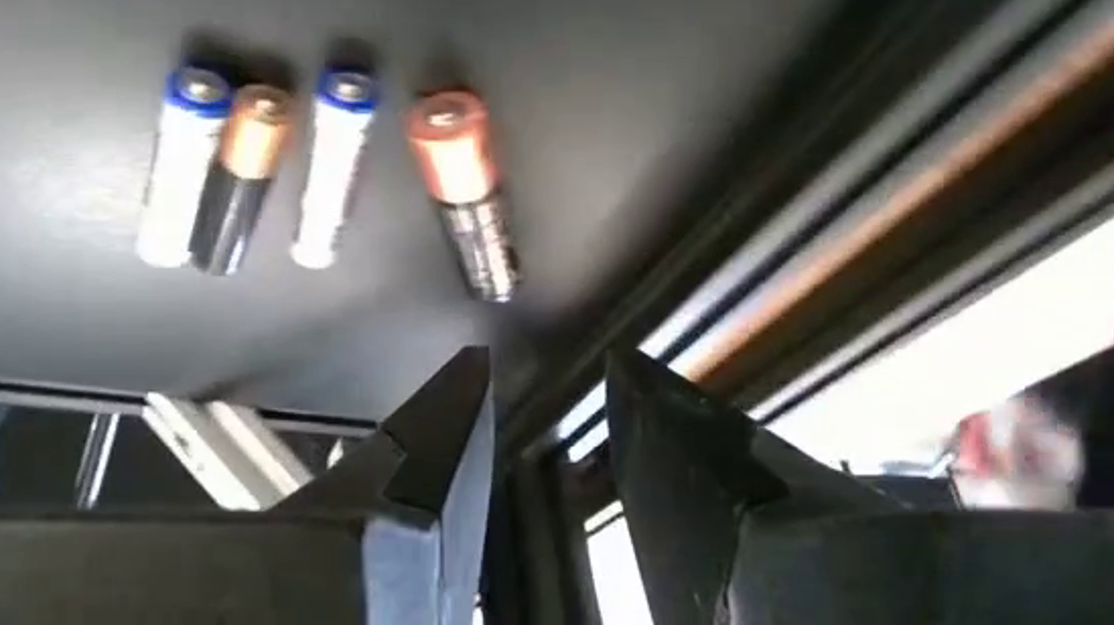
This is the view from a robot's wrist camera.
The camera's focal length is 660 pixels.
Answer: to be horizontally centred in the photo, the copper battery at column 254, row 134 moves right.
Horizontal move in the image needed to bring the reddish-copper battery at column 447, row 116 to the copper battery at column 254, row 134: left.
The horizontal direction the reddish-copper battery at column 447, row 116 must move in the image to reach the bright white battery at column 195, row 104 is left.
